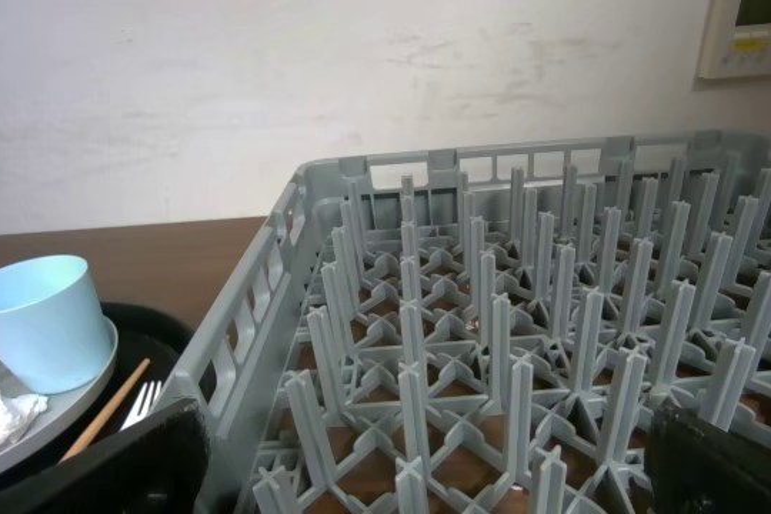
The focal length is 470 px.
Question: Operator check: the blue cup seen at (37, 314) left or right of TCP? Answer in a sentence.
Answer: To reach the blue cup seen at (37, 314), the hand has to go left.

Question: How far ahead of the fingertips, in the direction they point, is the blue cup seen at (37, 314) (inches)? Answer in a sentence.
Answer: For the fingertips to be even with the blue cup seen at (37, 314), the arm must advance 7.3 inches.

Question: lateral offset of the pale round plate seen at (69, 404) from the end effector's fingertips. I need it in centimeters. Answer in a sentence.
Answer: The left/right gap between the gripper fingers and the pale round plate seen at (69, 404) measures 26.0 centimeters left.

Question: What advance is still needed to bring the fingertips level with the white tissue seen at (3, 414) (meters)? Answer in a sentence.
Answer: Ignoring sideways offset, the white tissue seen at (3, 414) is ahead of the fingertips along the tool axis by 0.178 meters.

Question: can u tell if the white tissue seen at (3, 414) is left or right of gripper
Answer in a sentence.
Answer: Relative to my fingers, the white tissue seen at (3, 414) is on my left.

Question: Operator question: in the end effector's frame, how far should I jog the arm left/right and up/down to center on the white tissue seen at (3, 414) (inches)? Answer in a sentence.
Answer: To center the white tissue seen at (3, 414) on the tool axis, the gripper moves 12.0 inches left and 6.7 inches down.

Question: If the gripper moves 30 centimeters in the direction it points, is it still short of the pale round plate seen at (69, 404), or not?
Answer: no

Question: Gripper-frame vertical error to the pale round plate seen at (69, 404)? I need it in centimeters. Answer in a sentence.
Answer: In the gripper frame, the vertical correction needed to align with the pale round plate seen at (69, 404) is 16.5 centimeters down.

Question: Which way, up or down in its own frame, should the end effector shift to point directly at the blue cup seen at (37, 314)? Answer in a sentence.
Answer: In gripper coordinates, pointing straight at the blue cup seen at (37, 314) requires the gripper to move down.

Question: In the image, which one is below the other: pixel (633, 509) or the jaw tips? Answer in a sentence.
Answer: Pixel (633, 509) appears below the jaw tips in the image.

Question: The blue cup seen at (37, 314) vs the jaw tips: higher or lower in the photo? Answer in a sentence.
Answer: In the photo, the blue cup seen at (37, 314) appears higher than the jaw tips.

